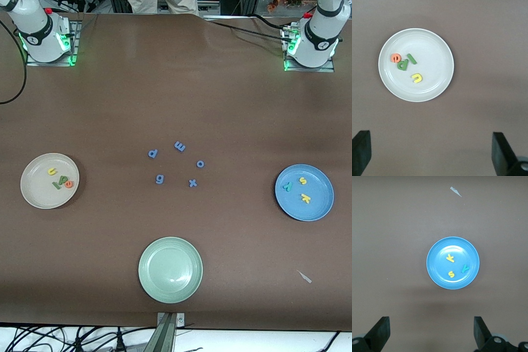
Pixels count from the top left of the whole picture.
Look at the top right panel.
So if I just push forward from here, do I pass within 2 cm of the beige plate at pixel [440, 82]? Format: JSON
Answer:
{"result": false}
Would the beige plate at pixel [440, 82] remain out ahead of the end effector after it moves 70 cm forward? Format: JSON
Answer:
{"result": false}
